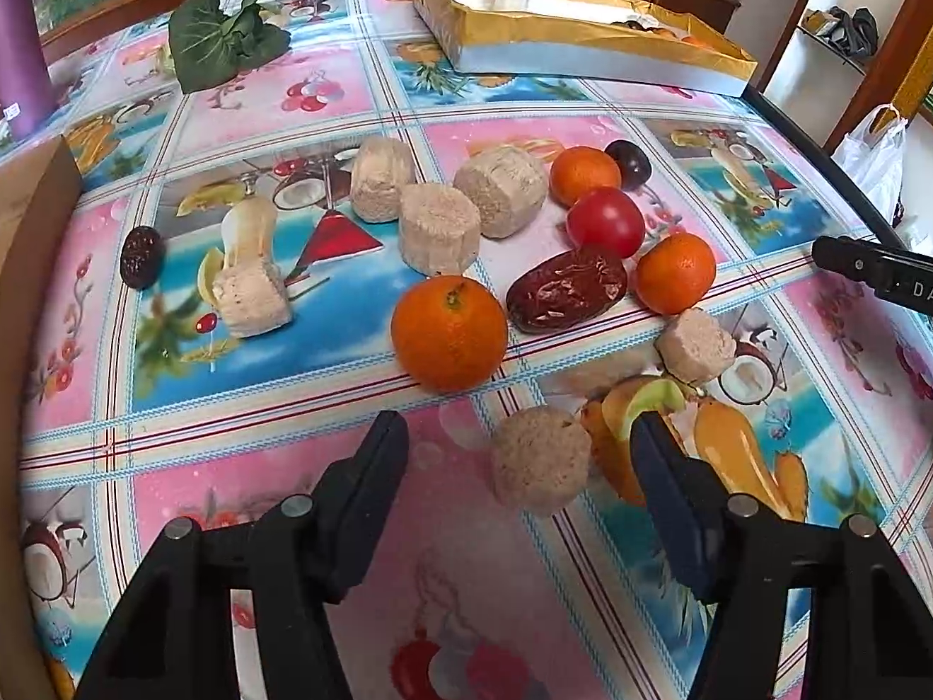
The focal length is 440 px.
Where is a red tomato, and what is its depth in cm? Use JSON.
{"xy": [604, 221], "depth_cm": 16.6}
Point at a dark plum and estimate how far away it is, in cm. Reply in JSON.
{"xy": [627, 163], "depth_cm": 20.5}
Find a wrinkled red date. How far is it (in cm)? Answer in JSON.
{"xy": [566, 288], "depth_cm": 14.5}
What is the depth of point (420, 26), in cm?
32.1
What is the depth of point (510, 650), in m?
0.09
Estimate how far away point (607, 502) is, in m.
0.12
